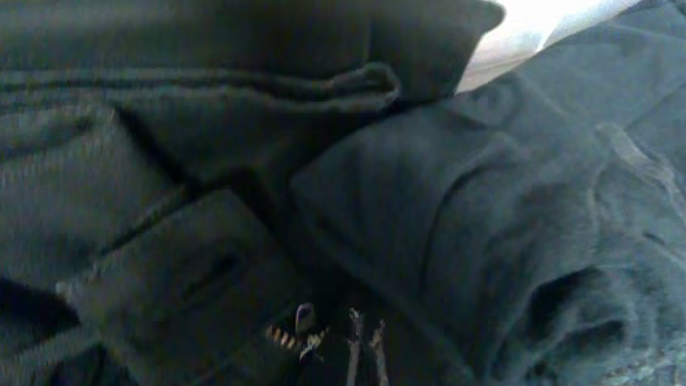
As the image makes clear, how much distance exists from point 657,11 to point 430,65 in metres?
0.116

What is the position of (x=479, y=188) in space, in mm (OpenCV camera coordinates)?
(31, -1, 102)

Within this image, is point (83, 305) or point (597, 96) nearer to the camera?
point (83, 305)

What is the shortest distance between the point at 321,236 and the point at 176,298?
0.040 meters

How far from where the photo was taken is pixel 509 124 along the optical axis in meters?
0.135

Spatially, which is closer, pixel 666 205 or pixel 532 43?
pixel 666 205

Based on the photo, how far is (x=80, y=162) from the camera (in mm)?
113

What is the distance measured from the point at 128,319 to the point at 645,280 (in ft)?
0.376

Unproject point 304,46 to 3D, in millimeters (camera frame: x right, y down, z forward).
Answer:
(-11, -41, 122)

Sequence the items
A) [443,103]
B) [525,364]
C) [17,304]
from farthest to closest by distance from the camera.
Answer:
[443,103], [17,304], [525,364]

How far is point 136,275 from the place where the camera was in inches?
4.41

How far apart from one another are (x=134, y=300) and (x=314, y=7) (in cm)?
8.7

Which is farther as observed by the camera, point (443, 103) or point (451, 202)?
point (443, 103)

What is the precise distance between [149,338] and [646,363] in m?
0.110

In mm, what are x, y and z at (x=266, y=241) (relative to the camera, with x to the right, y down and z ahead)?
(-21, 13, 124)

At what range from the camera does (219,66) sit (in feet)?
0.388

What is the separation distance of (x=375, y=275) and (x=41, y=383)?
8.7cm

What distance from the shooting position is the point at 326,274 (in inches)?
5.00

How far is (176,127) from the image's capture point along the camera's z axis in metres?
0.122

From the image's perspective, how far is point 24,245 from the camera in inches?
4.46

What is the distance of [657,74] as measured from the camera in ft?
0.533

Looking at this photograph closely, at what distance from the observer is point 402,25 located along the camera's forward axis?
0.421 feet

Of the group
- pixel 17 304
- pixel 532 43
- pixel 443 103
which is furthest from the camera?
pixel 532 43
